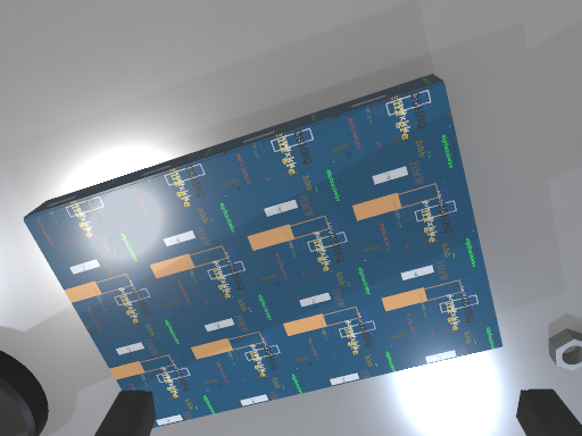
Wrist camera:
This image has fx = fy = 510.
Estimate how far from the lens the book at (281,258) is. Give it in cm. Answer: about 25.3 cm
Okay, the nut at (562,345) versus the surface at (421,198): which one's closer to the camera? Answer: the surface at (421,198)
What's the distance to the surface at (542,257) from the camera position, in cm? Answer: about 27.2 cm
In this picture, how far from the camera is the surface at (280,408), in cm? Answer: about 32.2 cm
Depth to the surface at (240,352), please. Give it in cm. Answer: about 27.7 cm
Estimate the distance from the camera to the surface at (224,26). Give it in cm. Answer: about 23.5 cm
Measure the book at (281,258) to the nut at (562,345), straight line. Give it in cm. Answer: about 16.5 cm
